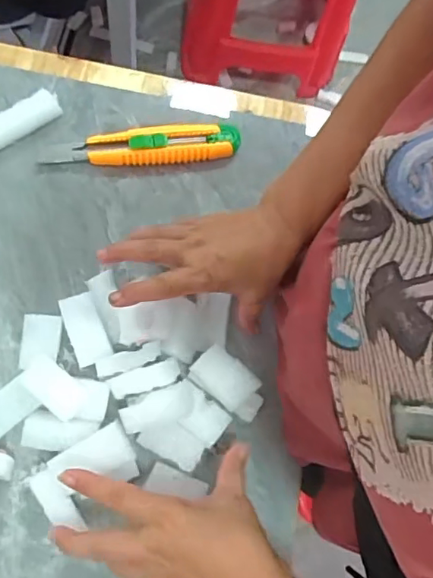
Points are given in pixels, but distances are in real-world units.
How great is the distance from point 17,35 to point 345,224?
138.9 centimetres

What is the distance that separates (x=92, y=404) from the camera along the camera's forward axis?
0.426 meters

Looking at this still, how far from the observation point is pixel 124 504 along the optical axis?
1.152ft

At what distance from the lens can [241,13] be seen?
1.463 metres

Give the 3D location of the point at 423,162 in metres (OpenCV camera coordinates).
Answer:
(0.082, -0.051, 0.223)

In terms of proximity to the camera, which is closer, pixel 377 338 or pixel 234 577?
pixel 377 338

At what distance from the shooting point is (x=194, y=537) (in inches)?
13.45

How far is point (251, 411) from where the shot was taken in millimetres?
440

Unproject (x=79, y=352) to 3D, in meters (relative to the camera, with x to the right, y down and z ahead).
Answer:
(-0.113, 0.053, 0.436)

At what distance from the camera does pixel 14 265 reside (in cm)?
46.3

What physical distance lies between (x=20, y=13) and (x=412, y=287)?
1.337 m

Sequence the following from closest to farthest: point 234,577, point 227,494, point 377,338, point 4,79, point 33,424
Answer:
point 377,338 → point 234,577 → point 227,494 → point 33,424 → point 4,79

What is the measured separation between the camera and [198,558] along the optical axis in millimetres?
336

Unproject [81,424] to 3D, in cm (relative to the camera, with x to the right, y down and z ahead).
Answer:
(-10.7, 10.7, 41.8)

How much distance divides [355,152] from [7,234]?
0.302 meters

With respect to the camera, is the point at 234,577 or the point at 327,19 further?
the point at 327,19

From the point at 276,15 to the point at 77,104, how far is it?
119.7cm

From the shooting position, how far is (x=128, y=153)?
0.487 meters

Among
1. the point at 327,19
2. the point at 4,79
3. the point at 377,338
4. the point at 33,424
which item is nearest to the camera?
the point at 377,338

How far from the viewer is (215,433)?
1.421ft

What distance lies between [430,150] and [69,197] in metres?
0.349

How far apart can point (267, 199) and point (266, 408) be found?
0.578 feet
